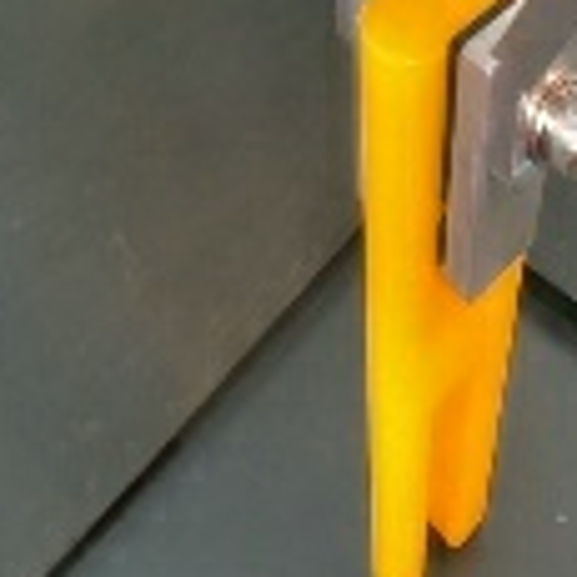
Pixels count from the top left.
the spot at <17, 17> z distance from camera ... 10.0 in
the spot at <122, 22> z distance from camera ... 10.6 in
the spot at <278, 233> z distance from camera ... 11.3 in
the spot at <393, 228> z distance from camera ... 5.8 in
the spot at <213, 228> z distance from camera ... 10.9 in
